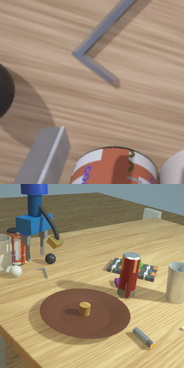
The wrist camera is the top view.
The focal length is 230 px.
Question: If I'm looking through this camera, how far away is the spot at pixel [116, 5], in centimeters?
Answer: It's roughly 11.3cm from the lens.

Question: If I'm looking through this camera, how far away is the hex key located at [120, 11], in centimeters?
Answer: It's roughly 11.2cm from the lens.

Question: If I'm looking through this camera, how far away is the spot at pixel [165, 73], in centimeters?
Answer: It's roughly 13.4cm from the lens.

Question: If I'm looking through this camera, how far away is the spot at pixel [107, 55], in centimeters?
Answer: It's roughly 13.5cm from the lens.

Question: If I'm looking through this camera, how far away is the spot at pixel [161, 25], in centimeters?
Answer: It's roughly 11.6cm from the lens.

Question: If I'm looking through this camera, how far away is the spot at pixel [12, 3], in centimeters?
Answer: It's roughly 12.8cm from the lens.

